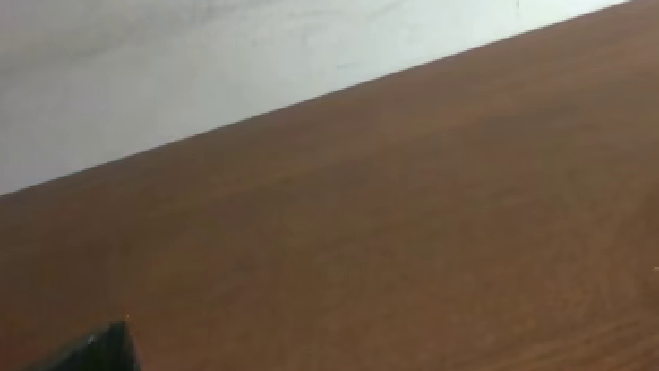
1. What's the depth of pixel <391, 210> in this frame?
0.425 m.
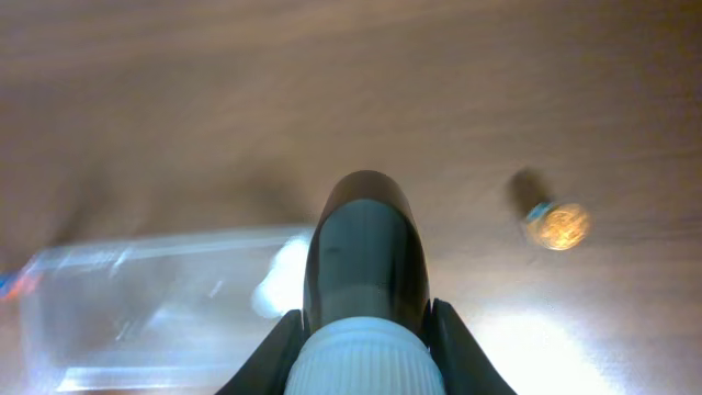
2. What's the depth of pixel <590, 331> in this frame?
0.389 m.
